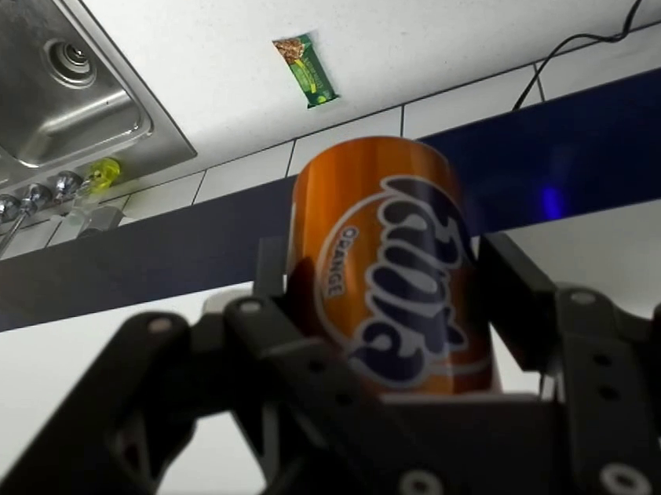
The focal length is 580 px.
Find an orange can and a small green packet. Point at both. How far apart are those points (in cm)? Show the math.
Orange can: at (378, 256), depth: about 14.0 cm
Small green packet: at (294, 49), depth: about 88.6 cm
Offset in the image plane: about 26.4 cm
Depth offset = 88.6 - 14.0 = 74.6 cm
Distance = sqrt(offset in the image plane^2 + depth offset^2) = sqrt(26.4^2 + 74.6^2) = 79.1 cm
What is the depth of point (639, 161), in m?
0.207
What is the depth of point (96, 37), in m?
0.948
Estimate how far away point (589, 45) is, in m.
0.795
